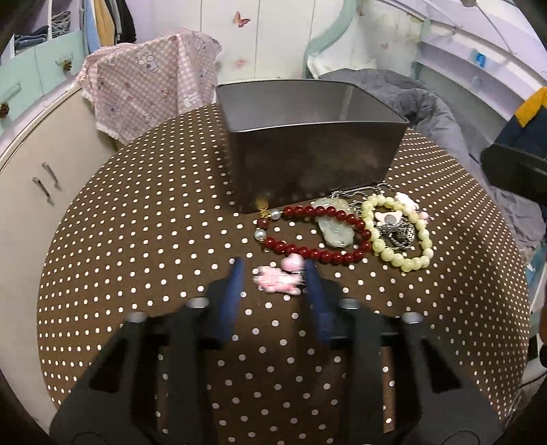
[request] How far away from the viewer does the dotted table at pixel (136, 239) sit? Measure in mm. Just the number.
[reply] 133
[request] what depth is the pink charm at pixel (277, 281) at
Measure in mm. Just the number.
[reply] 120
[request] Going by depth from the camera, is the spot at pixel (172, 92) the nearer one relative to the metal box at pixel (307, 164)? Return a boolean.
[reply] False
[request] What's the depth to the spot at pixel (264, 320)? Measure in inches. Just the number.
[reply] 4.2
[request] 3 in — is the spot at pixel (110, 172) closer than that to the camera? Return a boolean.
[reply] False
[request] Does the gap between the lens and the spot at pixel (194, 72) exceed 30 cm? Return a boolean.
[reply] True
